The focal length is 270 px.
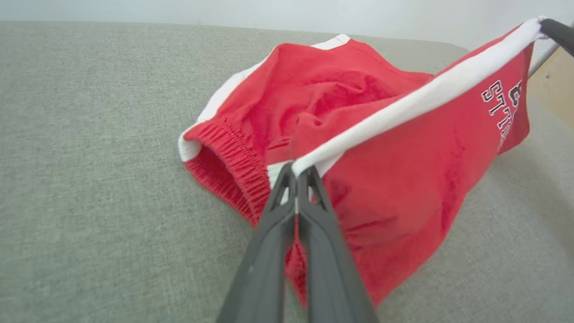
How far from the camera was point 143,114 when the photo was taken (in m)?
0.18

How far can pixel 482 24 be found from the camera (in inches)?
28.24

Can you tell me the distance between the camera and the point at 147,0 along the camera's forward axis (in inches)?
14.88

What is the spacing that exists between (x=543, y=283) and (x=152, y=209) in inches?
11.04

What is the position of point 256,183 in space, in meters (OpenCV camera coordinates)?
(-0.016, 0.011, 0.143)

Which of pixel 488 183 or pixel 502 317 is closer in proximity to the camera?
pixel 502 317

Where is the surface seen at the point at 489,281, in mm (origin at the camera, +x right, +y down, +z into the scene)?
(138, 82, 181)

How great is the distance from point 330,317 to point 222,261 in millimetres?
96

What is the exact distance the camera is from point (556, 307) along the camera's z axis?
18.9 centimetres

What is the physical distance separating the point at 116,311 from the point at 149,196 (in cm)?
5.5

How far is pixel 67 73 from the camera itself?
0.19 metres

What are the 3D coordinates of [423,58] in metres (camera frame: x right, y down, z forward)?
(0.229, -0.174, 0.432)

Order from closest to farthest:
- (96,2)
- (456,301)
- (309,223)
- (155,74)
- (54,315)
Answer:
(309,223), (54,315), (456,301), (155,74), (96,2)

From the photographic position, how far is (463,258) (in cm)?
18.5

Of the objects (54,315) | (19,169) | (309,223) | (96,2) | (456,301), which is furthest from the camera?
(96,2)

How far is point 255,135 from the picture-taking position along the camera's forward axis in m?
0.17

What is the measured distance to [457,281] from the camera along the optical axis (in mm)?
174

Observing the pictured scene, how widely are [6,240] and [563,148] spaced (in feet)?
1.85

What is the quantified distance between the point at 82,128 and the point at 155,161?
5.1 cm

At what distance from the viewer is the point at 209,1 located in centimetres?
41.4

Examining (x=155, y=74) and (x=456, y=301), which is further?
(x=155, y=74)

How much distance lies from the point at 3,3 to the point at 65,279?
41.9cm

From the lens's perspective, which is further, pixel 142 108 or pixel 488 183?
pixel 488 183
